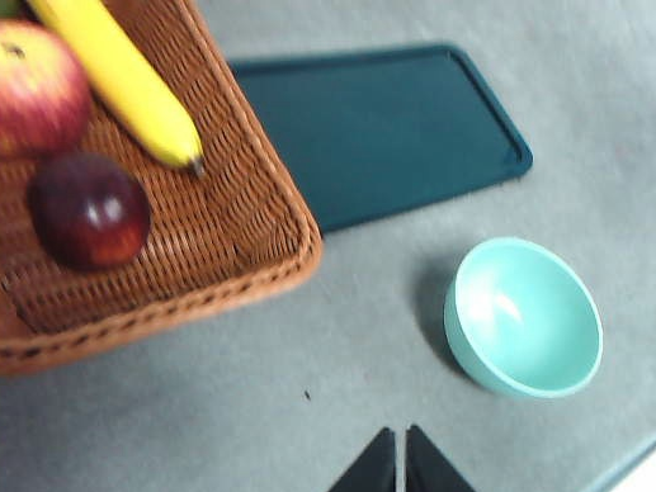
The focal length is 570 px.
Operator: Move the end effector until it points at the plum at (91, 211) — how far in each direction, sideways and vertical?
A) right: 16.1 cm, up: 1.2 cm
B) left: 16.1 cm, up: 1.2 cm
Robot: B
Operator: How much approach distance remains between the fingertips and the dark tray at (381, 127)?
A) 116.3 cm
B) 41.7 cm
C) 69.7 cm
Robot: B
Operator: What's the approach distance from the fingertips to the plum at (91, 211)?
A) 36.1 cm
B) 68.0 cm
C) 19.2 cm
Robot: C
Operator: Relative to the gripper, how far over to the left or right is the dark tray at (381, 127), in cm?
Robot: left: 1.9 cm
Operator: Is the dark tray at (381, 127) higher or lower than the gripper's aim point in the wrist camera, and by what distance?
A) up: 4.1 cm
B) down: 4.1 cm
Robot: A
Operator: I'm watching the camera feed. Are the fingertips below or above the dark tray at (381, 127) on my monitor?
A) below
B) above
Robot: A
